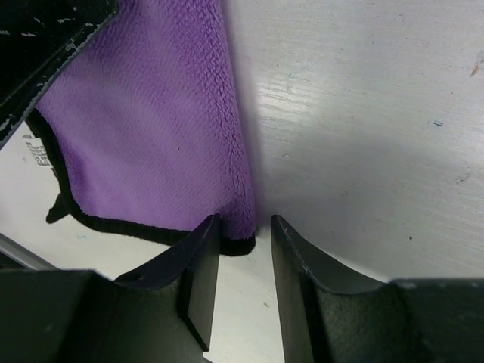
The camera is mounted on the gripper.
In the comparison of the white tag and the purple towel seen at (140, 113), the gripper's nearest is the purple towel.
